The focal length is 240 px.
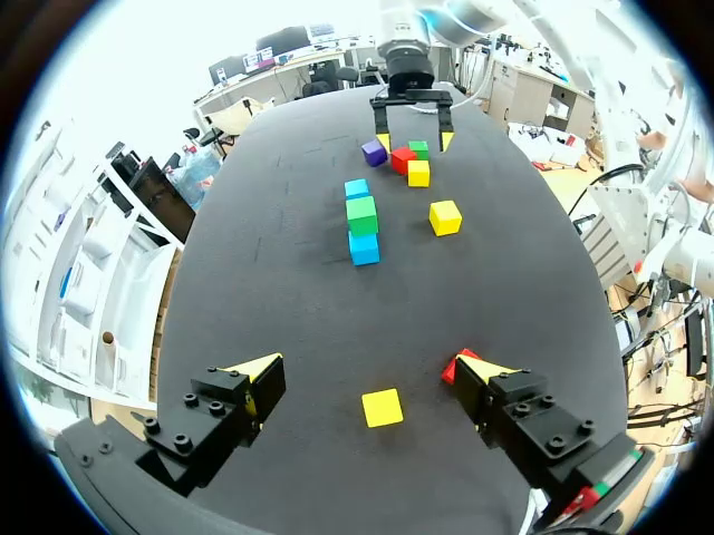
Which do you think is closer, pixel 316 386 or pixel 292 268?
pixel 316 386

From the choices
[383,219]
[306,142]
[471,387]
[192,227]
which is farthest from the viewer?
[306,142]

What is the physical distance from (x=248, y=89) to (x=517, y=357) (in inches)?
131.52

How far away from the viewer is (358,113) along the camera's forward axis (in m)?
0.486

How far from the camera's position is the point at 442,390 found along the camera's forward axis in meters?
0.201

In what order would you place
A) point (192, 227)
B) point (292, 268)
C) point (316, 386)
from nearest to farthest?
point (316, 386) → point (292, 268) → point (192, 227)

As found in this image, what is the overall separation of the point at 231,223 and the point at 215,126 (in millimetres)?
1840

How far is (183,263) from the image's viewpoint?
0.323 metres

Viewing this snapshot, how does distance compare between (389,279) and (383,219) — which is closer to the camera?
(389,279)

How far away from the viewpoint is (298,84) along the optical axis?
203.8cm

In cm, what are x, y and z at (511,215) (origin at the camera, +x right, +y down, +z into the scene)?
(20.8, -8.3, 28.8)

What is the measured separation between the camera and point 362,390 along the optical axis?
0.210 meters

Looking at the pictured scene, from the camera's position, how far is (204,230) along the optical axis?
0.353m

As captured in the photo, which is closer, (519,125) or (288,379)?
(288,379)

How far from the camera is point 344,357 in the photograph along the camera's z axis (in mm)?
228

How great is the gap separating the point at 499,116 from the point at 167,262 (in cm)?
290.4

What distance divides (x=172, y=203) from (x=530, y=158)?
2.903 metres

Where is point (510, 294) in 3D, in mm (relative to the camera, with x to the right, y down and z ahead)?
(165, 25, 236)

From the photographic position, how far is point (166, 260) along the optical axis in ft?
3.879

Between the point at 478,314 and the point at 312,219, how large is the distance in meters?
0.250

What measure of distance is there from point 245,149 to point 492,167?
0.561 meters

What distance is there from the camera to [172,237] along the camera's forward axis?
122.2cm

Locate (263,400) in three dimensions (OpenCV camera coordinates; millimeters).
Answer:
(-46, 56, 85)
